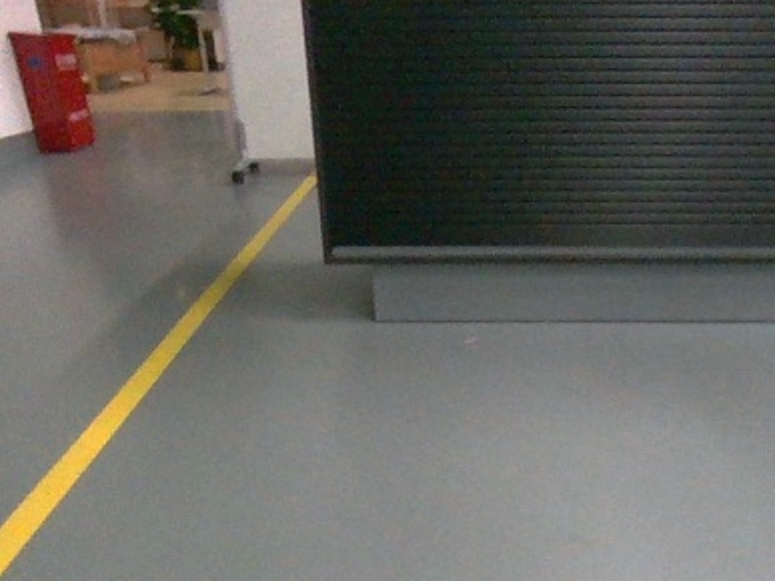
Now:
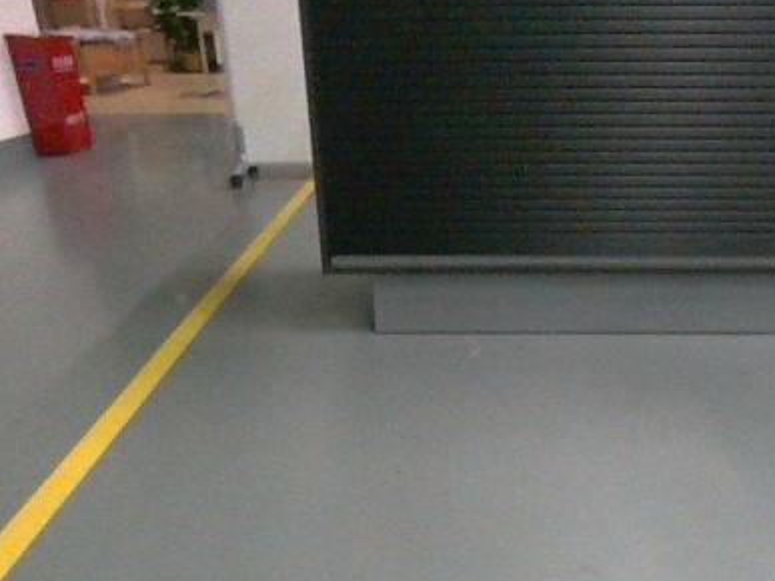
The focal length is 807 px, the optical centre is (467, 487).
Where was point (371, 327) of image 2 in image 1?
[371, 316]
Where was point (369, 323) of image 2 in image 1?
[369, 312]
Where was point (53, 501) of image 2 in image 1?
[67, 480]
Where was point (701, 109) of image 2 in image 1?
[690, 104]
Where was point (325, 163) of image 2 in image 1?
[327, 158]
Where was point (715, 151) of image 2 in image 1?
[704, 145]
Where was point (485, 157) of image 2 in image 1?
[481, 151]
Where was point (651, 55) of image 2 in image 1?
[642, 52]
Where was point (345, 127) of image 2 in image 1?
[346, 122]
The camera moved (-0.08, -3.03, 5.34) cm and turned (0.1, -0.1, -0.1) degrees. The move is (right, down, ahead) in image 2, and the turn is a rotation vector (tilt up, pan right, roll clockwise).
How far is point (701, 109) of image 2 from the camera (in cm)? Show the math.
Same point in image 1: (690, 104)
Lens distortion: small
Without the rotation = (690, 104) rotated by (-0.1, 0.1, 0.1) degrees = (692, 106)
Disparity in x = 692 − 701 = -9 px, too small to triangulate
Estimated depth ≈ 148.7 cm
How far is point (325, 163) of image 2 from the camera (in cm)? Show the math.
Same point in image 1: (327, 158)
Lens distortion: small
Without the rotation = (327, 158) rotated by (-0.1, 0.1, 0.1) degrees = (329, 159)
Disparity in x = 329 − 325 = 4 px, too small to triangulate
Estimated depth ≈ 153.7 cm
